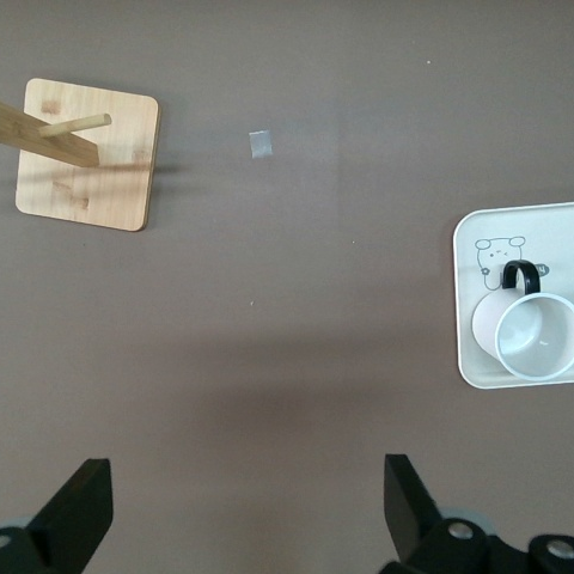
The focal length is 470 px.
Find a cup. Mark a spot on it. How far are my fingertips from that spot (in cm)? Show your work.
Where the fingertips would meet: at (250, 467), depth ≈ 16.4 cm
Cup: at (530, 328), depth ≈ 56.8 cm
Forward = object depth - fingertip depth = 56.8 - 16.4 = 40.4 cm
Right of the fingertips ≈ 31.9 cm
Down from the fingertips ≈ -1.8 cm
Distance = √(forward² + right² + down²) = √(40.4² + 31.9² + (-1.8)²) = 51.5 cm
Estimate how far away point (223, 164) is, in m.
0.556
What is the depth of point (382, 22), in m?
0.531
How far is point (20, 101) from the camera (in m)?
0.556
